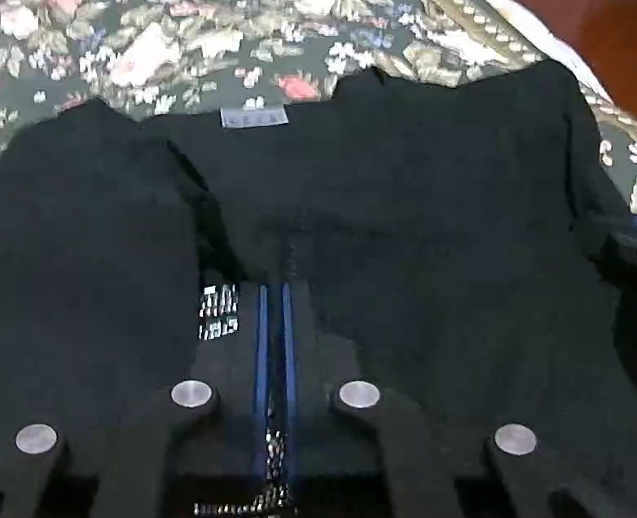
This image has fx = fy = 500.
* **more remote of point (x=63, y=365) and the small grey label at (x=253, y=116):** the small grey label at (x=253, y=116)
* **camera depth of the black garment at (x=405, y=200):** 19.3 cm
* **Distance (the small grey label at (x=253, y=116), point (x=292, y=3)):** 23.8 cm
* **point (x=292, y=3) depth value:** 39.1 cm
* **range to point (x=437, y=137):** 21.2 cm
* **real distance the black garment at (x=405, y=200) to point (x=290, y=81):** 9.6 cm
